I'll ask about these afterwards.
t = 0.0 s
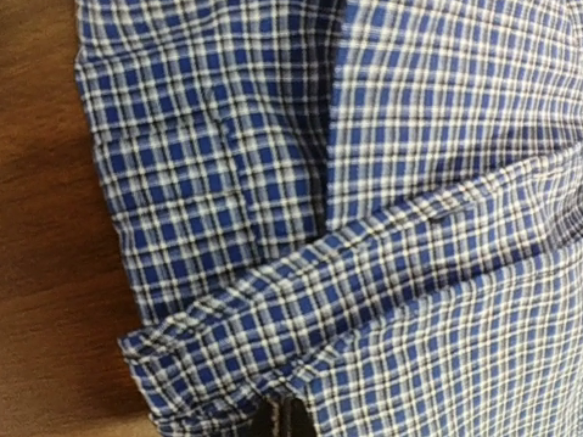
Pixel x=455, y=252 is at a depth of 106 millimetres.
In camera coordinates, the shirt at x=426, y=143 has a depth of 102 millimetres.
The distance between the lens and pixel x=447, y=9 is 85 millimetres.
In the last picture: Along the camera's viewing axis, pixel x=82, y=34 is 82 millimetres out.
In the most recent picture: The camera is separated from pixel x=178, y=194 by 95 millimetres.
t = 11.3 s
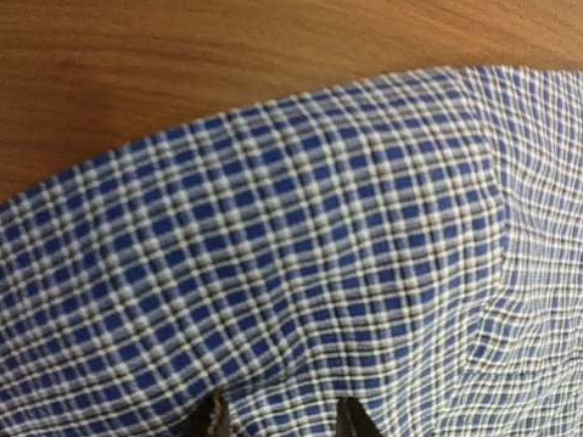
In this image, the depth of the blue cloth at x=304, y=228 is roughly 96 millimetres.
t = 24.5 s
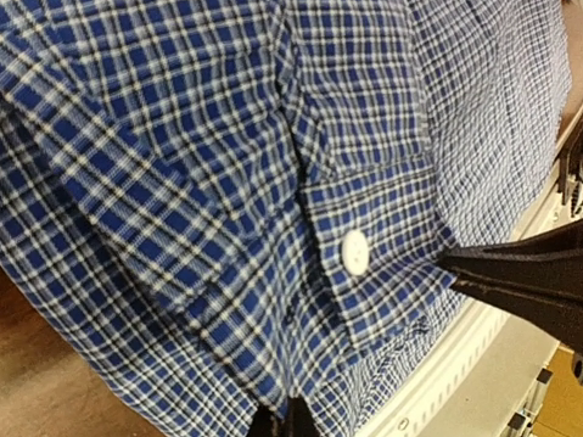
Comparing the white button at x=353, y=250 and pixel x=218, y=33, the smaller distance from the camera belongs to pixel x=218, y=33.
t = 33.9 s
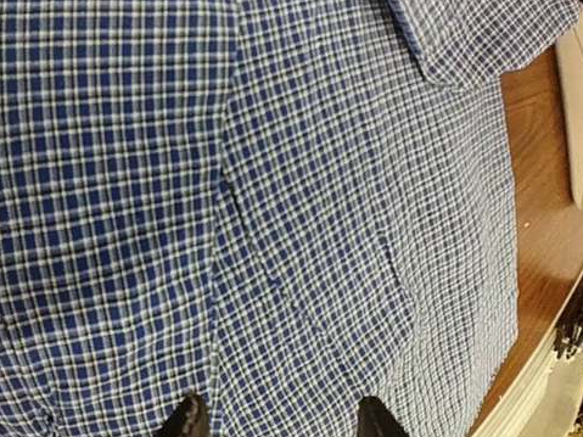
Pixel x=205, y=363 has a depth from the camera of 145 millimetres.
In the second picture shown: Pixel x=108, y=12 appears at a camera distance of 89 millimetres.
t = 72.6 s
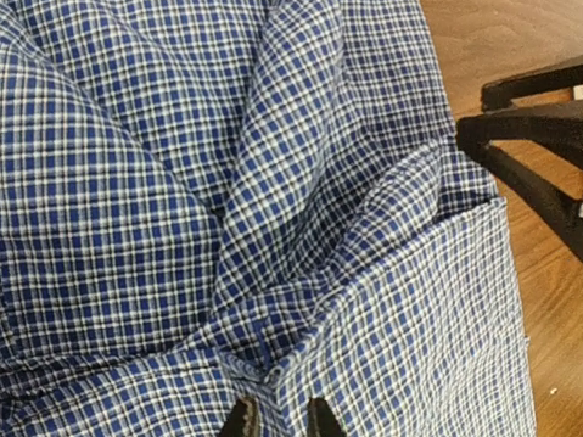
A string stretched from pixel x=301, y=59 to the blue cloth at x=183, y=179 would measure 68 millimetres.
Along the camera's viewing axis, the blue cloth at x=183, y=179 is 157 millimetres out.
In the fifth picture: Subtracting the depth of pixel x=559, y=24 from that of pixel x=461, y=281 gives -158 millimetres.
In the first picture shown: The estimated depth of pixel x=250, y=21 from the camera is 90 millimetres.
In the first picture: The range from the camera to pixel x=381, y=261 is 103 millimetres.
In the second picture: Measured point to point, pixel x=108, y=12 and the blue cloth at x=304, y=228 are 74 millimetres apart.
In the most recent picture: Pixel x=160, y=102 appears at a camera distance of 151 millimetres.
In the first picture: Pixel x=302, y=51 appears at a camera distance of 97 millimetres.
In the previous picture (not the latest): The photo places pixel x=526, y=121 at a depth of 309 millimetres.
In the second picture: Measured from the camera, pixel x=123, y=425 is 90 millimetres away.
